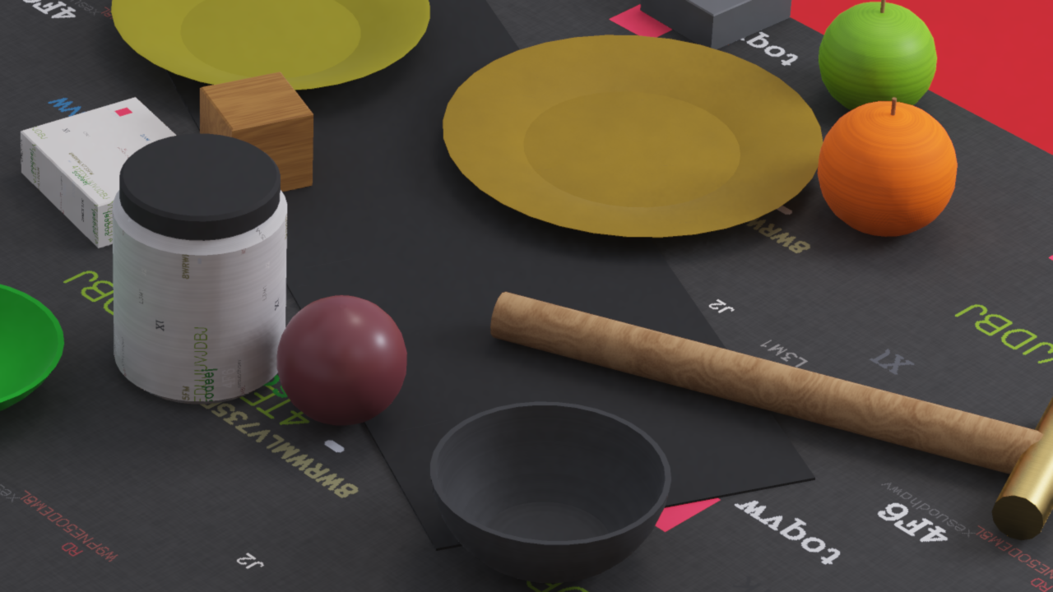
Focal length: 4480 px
Q1. How wide is the ball at (341, 360), for grasping purposes in metres? Leave out the unit.
A1. 0.07

Q2. Estimate the distance from the camera to the ball at (341, 360). Report lengths in metres. Leave out the unit.
A2. 2.26

Q3. Can you tell how far the block at (264, 122) is from the camera in metres? Leave out the unit.
A3. 2.45

